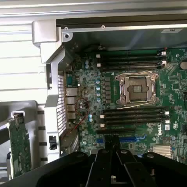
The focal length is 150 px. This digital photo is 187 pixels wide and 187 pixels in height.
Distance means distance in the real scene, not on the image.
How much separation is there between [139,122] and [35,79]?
0.270 metres

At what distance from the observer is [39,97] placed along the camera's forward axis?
0.381 m

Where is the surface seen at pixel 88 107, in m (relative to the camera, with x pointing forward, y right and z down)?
(0.359, -0.012, 0.034)

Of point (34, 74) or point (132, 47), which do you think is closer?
point (132, 47)

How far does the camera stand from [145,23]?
0.208 meters

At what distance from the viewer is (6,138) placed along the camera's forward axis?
1.161ft

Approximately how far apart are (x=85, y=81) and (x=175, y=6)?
27.5 cm

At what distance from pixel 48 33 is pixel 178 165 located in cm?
20.7

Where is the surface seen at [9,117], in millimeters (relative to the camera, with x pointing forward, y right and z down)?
(377, -202, 58)

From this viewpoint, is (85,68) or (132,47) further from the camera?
(85,68)

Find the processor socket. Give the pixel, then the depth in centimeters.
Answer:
[137,90], 35.2 centimeters

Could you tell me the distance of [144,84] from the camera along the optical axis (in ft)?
1.152

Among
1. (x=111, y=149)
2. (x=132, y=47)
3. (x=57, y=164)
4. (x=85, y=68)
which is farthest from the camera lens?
(x=85, y=68)

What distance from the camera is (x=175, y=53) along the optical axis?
349 mm

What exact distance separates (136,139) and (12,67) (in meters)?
0.343

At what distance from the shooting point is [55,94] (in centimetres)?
22.5

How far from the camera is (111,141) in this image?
0.447ft

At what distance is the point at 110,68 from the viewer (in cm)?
35.2
